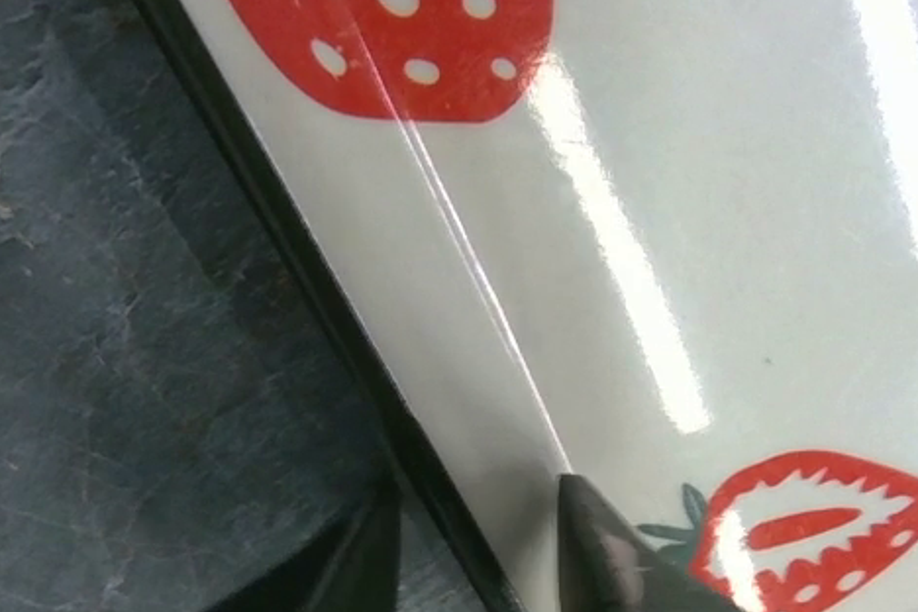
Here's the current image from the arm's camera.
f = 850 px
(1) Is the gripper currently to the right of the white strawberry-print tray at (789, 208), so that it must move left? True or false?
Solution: false
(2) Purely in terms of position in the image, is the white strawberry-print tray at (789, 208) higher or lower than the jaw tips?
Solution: In the image, the white strawberry-print tray at (789, 208) appears higher than the jaw tips.
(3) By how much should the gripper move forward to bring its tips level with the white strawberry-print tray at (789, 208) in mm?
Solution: The white strawberry-print tray at (789, 208): 32 mm.
